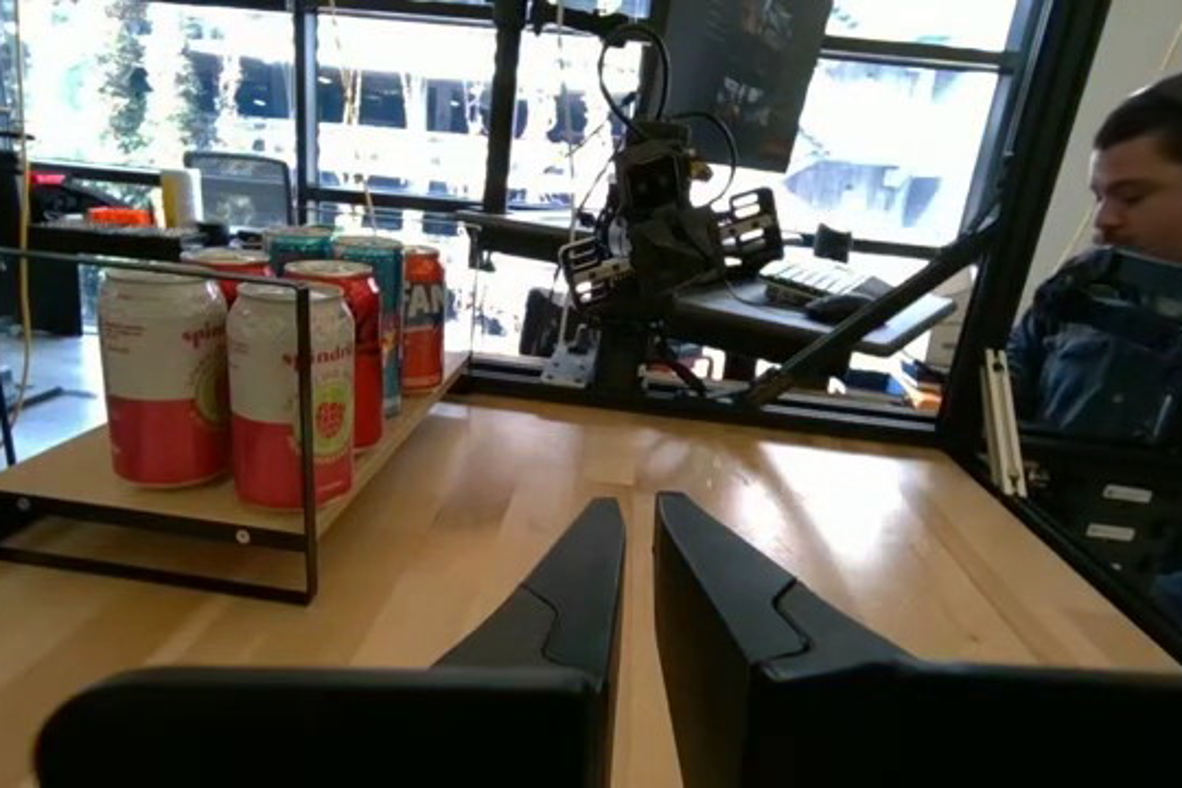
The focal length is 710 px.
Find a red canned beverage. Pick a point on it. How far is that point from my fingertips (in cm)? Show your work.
Where the fingertips would meet: at (621, 525), depth ≈ 11.0 cm
Red canned beverage: at (425, 276), depth ≈ 57.6 cm
Forward = object depth - fingertip depth = 57.6 - 11.0 = 46.6 cm
Right of the fingertips ≈ -11.6 cm
Down from the fingertips ≈ -12.0 cm
Total distance = √(forward² + right² + down²) = √(46.6² + (-11.6)² + (-12.0)²) = 49.5 cm
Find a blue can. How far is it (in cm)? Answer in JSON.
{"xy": [371, 250], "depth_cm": 49.3}
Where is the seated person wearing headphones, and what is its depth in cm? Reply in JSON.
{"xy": [1071, 379], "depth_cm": 80.2}
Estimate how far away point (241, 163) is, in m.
2.900
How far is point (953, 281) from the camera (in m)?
0.754
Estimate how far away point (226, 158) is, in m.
2.863
